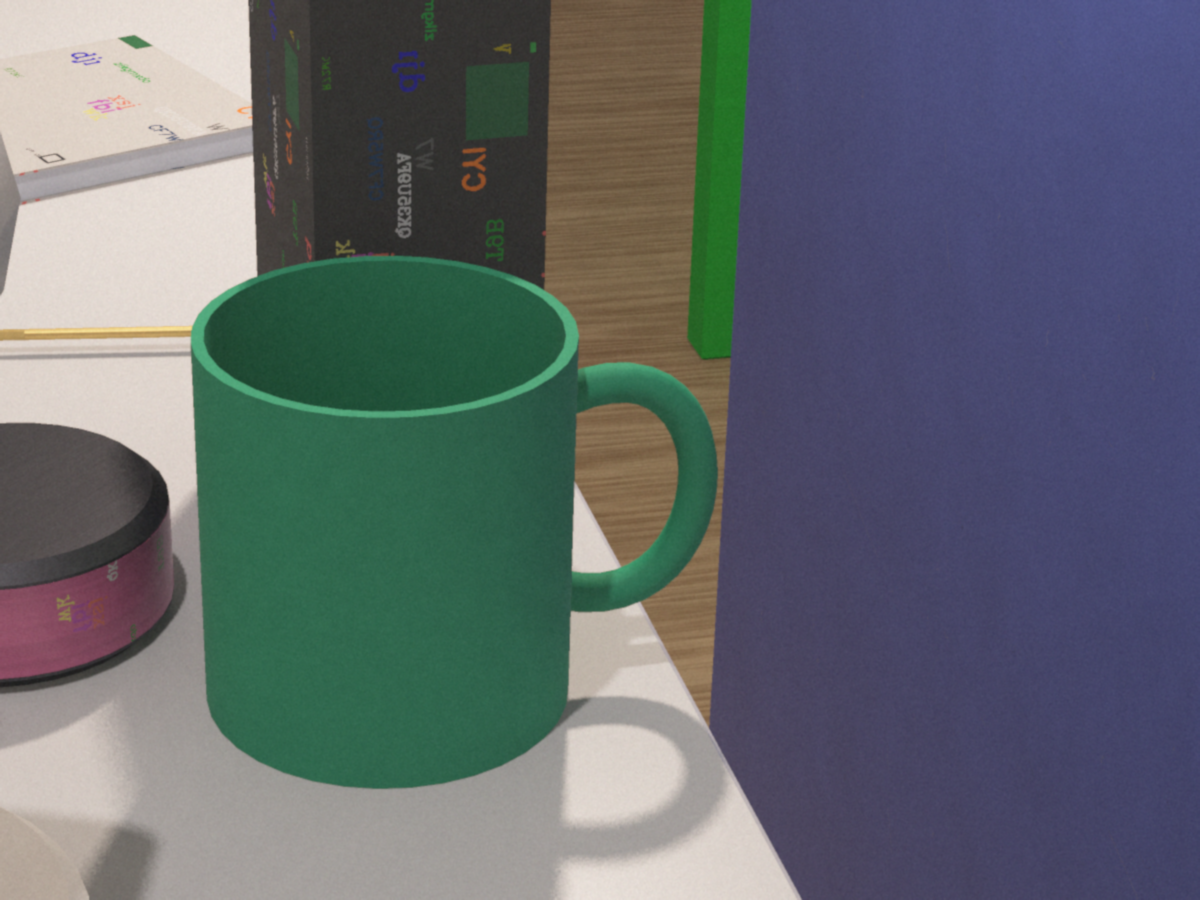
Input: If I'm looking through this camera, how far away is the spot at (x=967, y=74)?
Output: 115cm
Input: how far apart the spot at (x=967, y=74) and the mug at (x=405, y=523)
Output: 63cm
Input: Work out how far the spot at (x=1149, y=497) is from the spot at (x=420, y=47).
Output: 46cm
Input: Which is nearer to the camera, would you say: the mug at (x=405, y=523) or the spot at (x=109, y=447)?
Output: The mug at (x=405, y=523)
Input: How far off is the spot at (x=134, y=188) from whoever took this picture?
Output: 95cm
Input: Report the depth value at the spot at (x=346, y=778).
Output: 61cm
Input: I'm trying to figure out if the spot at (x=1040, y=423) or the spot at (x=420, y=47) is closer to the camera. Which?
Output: The spot at (x=420, y=47)
